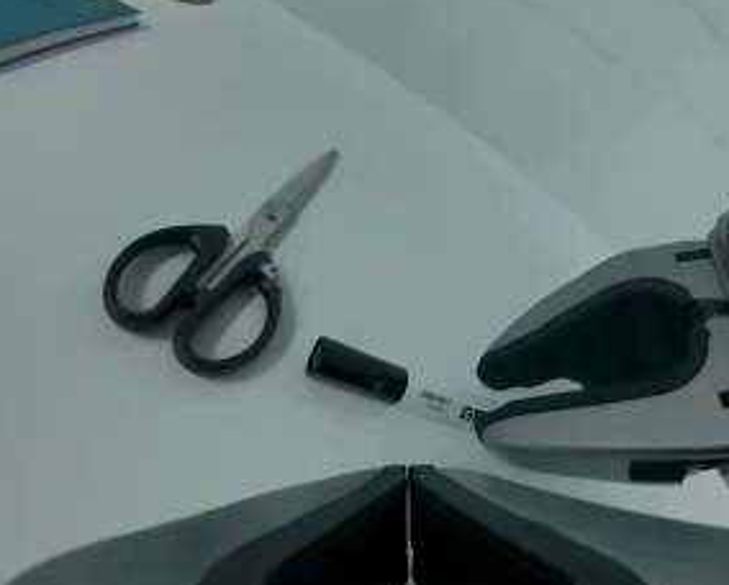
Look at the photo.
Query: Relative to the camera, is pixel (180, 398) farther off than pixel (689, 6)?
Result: No
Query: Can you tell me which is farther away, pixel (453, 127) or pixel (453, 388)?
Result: Farther: pixel (453, 127)
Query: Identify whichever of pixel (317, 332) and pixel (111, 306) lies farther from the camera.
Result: Pixel (317, 332), it's more distant.
